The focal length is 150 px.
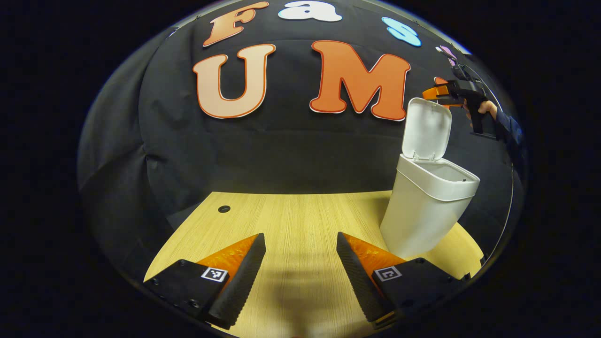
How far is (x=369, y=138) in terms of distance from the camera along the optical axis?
0.480 metres

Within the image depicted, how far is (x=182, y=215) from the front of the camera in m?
0.481

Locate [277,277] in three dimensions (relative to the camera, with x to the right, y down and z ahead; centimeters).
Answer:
(-5.2, 28.0, 27.1)

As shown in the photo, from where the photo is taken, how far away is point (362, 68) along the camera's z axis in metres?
0.344

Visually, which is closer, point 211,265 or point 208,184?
point 211,265

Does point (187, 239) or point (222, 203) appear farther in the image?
point (222, 203)

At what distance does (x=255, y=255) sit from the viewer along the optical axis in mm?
108

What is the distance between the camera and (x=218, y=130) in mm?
455

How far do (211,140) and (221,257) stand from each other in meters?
0.512

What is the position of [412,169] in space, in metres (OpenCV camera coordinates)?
(0.253, -0.008, 0.266)

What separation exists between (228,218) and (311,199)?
1.077ft

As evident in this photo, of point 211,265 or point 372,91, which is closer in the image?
point 211,265

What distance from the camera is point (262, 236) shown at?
0.474 ft

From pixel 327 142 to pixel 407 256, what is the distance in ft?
1.572

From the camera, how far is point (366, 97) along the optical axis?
40.0cm

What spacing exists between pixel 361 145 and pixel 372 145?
0.047 metres

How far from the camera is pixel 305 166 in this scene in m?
0.535
